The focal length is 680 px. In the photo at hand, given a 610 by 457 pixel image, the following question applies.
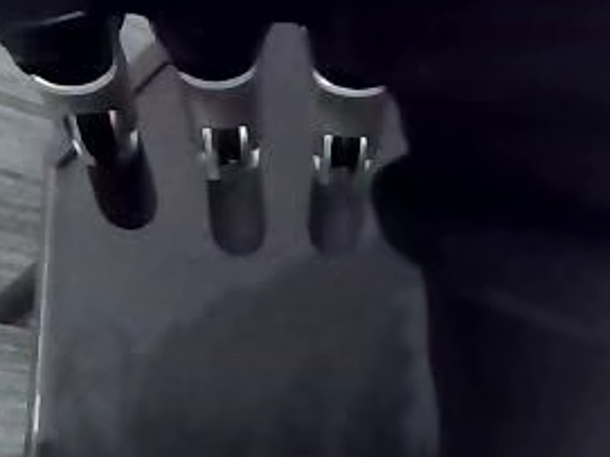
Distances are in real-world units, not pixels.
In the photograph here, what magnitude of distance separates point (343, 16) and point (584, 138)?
0.025 metres

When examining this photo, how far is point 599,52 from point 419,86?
0.052ft

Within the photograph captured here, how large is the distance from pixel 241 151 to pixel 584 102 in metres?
0.110

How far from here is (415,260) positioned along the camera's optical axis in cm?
6.5

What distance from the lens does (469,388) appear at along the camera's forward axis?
66 millimetres

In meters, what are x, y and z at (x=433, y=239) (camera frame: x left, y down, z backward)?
(-0.012, 0.001, -0.062)

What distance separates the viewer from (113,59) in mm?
130

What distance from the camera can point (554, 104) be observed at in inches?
2.08

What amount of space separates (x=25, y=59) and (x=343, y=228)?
0.072 metres

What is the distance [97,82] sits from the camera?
134 millimetres

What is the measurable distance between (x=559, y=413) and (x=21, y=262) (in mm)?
679

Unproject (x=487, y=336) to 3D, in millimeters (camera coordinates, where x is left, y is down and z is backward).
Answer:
(-17, 10, -61)

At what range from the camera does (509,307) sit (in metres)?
0.058

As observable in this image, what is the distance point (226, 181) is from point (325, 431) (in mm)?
73

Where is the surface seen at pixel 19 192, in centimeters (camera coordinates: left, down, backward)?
(26.7, -3.0, -68.8)

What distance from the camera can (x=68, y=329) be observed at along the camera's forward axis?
0.361 m

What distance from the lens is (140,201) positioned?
0.555 ft

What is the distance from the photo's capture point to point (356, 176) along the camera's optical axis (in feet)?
0.477
